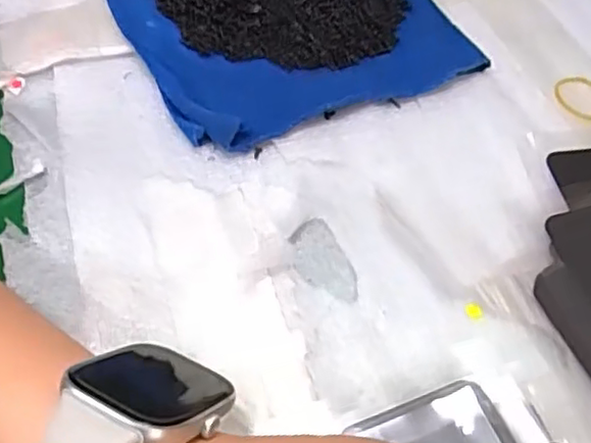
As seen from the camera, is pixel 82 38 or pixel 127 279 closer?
pixel 127 279

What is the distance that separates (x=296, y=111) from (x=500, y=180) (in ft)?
0.330

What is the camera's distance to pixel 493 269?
0.275 m

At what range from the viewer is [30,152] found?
1.035 feet

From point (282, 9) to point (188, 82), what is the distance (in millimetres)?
68

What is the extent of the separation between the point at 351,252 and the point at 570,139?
0.412 feet

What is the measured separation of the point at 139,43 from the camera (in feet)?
1.143

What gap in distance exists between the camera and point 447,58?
34.8cm

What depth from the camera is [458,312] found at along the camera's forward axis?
0.881 feet

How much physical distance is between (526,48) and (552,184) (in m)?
0.100

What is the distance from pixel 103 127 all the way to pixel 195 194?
7.4 cm

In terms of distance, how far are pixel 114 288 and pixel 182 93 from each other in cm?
11.3

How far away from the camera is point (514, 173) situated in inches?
12.04

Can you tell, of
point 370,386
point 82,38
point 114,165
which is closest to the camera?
point 370,386

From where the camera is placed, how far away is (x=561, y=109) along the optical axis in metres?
0.336

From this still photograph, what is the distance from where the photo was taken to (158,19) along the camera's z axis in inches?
14.04

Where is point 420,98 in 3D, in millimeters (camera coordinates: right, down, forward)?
(62, -62, 336)

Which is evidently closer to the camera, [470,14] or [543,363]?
[543,363]

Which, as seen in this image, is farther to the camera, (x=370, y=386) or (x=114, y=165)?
(x=114, y=165)

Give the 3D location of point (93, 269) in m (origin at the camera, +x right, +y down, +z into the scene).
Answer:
(-0.082, 0.020, 0.269)

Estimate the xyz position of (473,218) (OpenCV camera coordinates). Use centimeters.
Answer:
(7.7, -0.1, 29.1)

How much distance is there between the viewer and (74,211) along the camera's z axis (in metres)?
0.291

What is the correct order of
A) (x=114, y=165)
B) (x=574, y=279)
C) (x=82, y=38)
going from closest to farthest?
1. (x=574, y=279)
2. (x=114, y=165)
3. (x=82, y=38)
